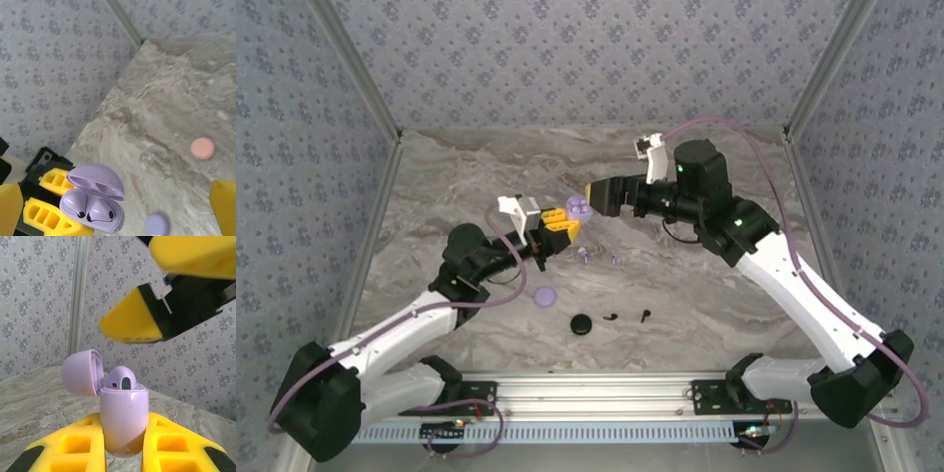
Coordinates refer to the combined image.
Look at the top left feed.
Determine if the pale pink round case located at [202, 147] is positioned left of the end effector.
no

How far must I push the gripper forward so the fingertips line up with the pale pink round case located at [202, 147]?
27.2 centimeters

